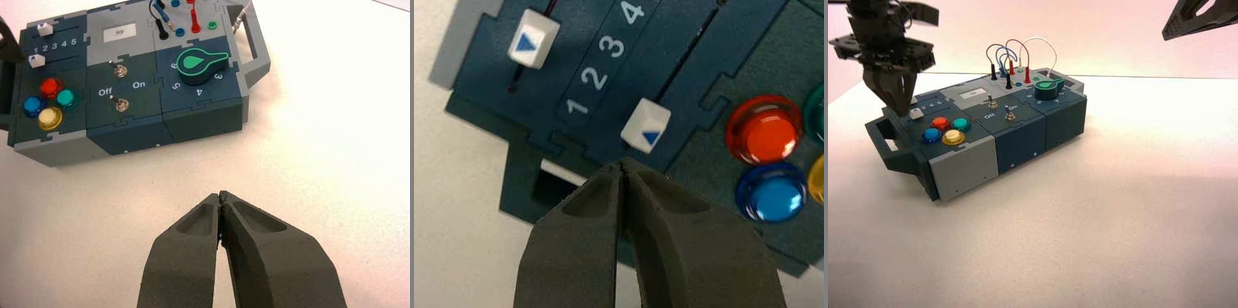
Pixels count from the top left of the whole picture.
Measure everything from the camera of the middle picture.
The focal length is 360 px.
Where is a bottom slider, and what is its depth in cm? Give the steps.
Location: (645, 123)
Opposite edges: (632, 147), (658, 105)
Apparent span = √((658 − 632)² + (147 − 105)²) = 49 px
Physical span ≈ 2.0 cm
Distance from the camera = focal length × physical span ÷ apparent span = 360 × 2.0 ÷ 49 = 14.7 cm
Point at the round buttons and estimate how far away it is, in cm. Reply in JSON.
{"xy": [764, 131], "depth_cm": 14.9}
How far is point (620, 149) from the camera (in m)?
0.161
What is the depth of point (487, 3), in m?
0.137
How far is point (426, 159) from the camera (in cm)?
26.6
